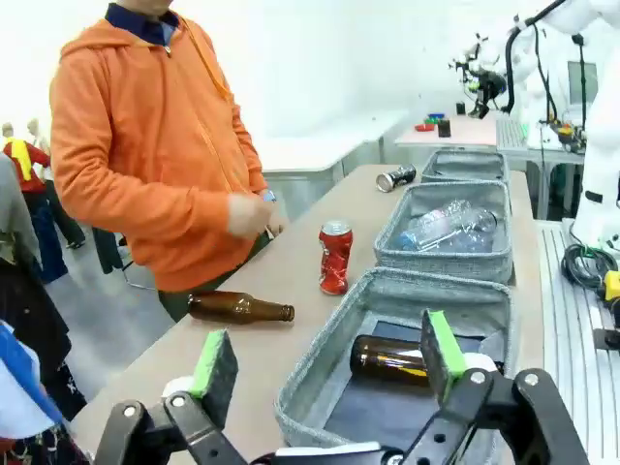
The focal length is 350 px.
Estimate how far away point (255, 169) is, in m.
0.865
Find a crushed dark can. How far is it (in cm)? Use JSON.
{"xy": [388, 181], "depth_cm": 97.7}
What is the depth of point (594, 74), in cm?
187.9
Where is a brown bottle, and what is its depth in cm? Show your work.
Position in the image: (235, 307)
Edge pixels: (240, 323), (242, 293)
Apparent span = √((242 − 240)² + (323 − 293)²) = 30 px
Actual span ≈ 5.0 cm
Depth = focal length × actual span / apparent span = 350 × 5.0 / 30 = 58.3 cm
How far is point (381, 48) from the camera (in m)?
3.037
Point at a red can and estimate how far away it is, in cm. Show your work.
Position in the image: (336, 232)
Edge pixels: (335, 220), (335, 294)
Apparent span = 294 − 220 = 74 px
Actual span ≈ 12.7 cm
Depth = focal length × actual span / apparent span = 350 × 12.7 / 74 = 60.1 cm
